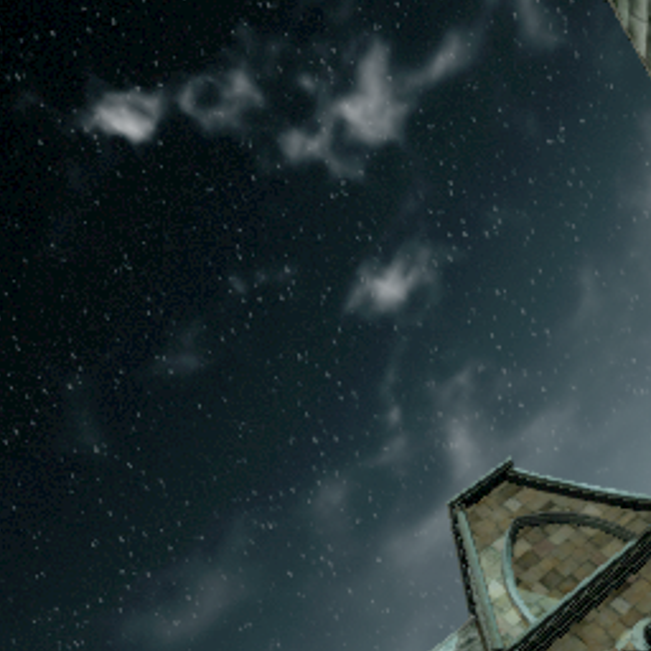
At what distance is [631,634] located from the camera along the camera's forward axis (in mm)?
18221

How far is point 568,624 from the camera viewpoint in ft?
61.7

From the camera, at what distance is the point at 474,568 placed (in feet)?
66.4

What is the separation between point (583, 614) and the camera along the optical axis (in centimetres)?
1896

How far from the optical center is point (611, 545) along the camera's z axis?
20.5 metres

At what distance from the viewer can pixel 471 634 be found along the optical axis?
2364 cm
